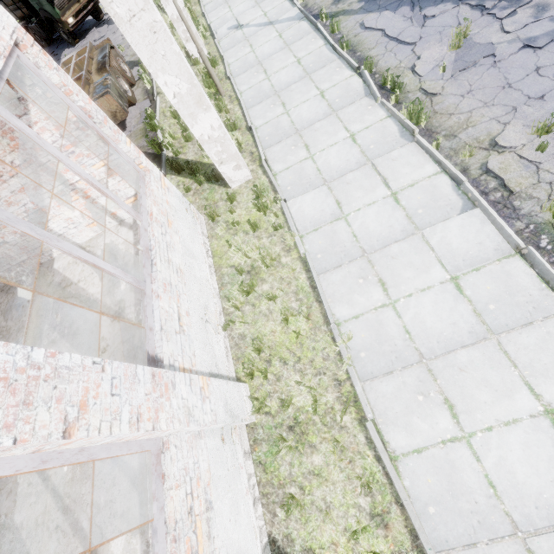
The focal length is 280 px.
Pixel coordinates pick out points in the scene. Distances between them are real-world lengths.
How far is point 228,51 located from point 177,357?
447 inches

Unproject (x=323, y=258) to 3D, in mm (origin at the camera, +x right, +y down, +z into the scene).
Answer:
(897, -361, 5367)

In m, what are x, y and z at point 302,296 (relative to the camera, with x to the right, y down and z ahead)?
(0.48, 0.37, 5.19)

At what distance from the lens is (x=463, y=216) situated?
4.73 meters

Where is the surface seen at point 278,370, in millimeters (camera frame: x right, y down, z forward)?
(22, 1621, 4781)

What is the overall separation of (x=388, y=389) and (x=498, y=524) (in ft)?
5.72

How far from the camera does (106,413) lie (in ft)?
7.22

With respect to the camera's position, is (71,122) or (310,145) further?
(310,145)

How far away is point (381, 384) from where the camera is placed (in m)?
4.17

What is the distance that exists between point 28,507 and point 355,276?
20.0 feet

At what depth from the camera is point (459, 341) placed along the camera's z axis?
4.06 metres

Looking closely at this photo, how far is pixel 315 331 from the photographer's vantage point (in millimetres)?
4836

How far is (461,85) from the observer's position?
233 inches

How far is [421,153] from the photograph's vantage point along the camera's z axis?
557 centimetres

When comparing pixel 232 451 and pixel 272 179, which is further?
pixel 272 179

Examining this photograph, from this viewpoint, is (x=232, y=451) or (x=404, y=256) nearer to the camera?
(x=232, y=451)

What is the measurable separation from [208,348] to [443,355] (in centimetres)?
358

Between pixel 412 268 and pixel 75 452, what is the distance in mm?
4881

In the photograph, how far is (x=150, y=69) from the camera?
4.58m

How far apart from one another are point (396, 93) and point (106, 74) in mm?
9850

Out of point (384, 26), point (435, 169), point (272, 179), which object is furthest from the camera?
point (384, 26)

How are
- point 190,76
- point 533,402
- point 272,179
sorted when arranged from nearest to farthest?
1. point 533,402
2. point 190,76
3. point 272,179

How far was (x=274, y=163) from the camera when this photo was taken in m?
6.91
